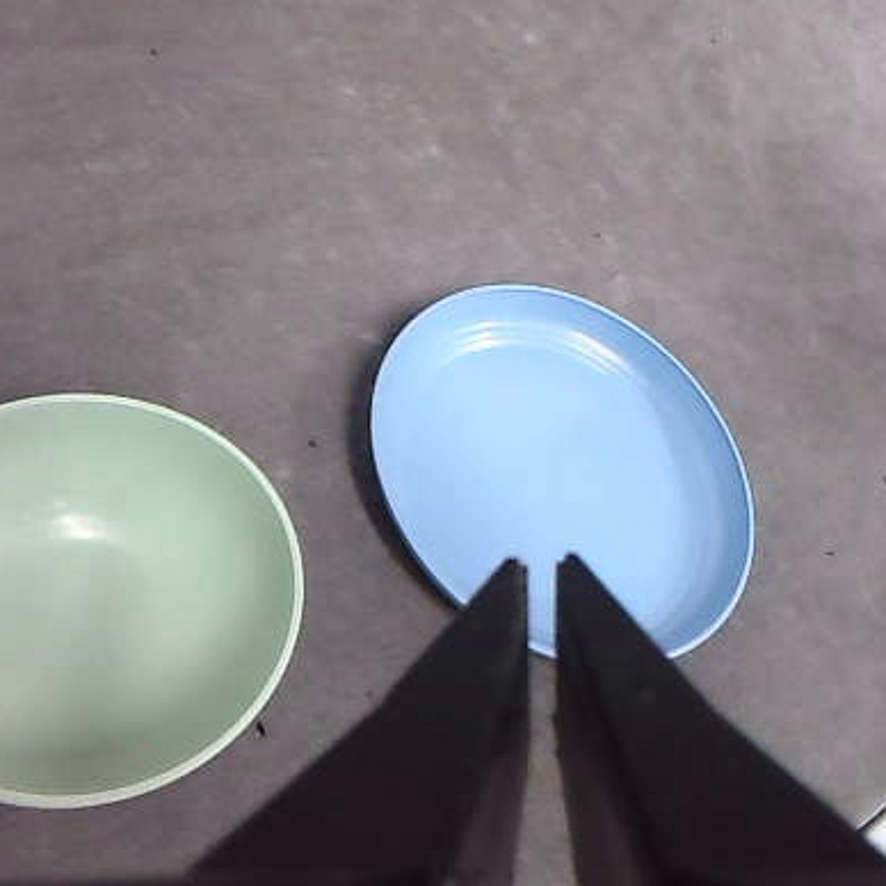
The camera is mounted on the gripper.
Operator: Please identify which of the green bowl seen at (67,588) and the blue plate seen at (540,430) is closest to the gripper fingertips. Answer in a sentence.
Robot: Of the green bowl and the blue plate, the manipulator's fingertips sit nearer to the green bowl.
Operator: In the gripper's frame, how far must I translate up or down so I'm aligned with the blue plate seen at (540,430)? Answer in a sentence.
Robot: The up/down move of the end effector in its own frame that lines it up with the blue plate seen at (540,430) is 6.0 inches down.
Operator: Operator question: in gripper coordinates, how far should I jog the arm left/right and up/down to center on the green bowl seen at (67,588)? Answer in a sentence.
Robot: In gripper coordinates, pointing the fingers straight at the green bowl seen at (67,588) calls for a shift of 7.0 inches left and 5.9 inches down.
